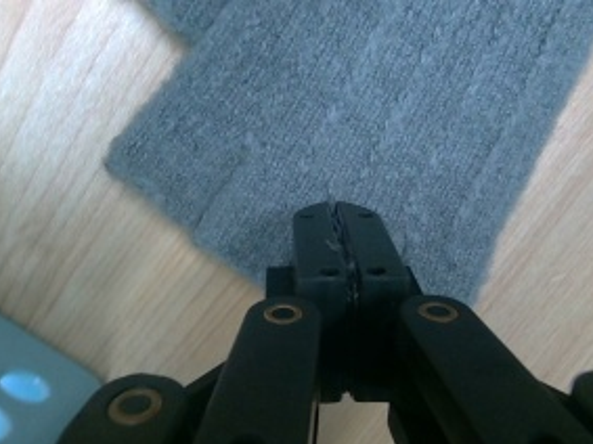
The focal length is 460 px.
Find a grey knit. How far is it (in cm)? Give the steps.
Position in the image: (380, 105)
Endpoints: (112, 150), (539, 150)
Span in the image = 539 - 112 = 427 px
Physical span ≈ 10.4 cm
Depth = focal length * physical span / span in the image = 460 * 10.4 / 427 = 11.2 cm
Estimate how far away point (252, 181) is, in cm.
10.9
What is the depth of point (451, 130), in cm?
11.0
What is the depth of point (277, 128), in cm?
10.8
